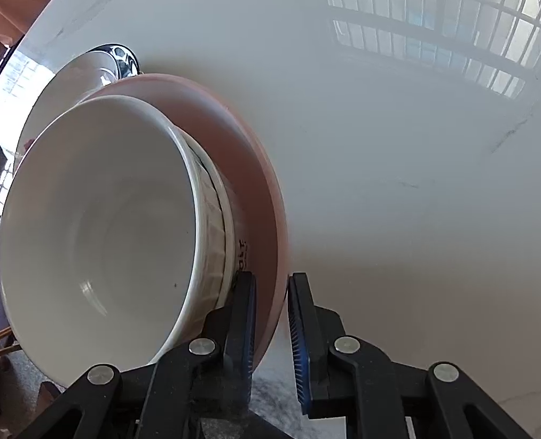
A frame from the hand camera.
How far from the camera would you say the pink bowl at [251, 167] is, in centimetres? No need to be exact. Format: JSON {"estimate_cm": 12}
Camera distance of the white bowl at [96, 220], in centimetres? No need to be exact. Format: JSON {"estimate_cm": 15}
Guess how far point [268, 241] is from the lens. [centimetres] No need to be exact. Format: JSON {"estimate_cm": 12}
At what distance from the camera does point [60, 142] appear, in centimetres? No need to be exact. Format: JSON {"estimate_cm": 12}
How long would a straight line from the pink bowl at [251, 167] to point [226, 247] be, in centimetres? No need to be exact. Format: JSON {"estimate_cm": 3}
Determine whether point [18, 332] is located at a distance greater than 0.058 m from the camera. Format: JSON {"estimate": true}
